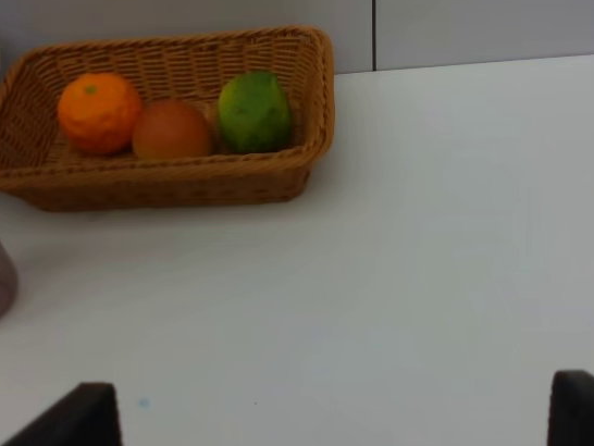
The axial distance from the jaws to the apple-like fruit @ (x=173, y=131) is 430 mm.
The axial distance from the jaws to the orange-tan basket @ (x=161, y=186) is 399 mm.
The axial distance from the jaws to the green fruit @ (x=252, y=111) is 432 mm.
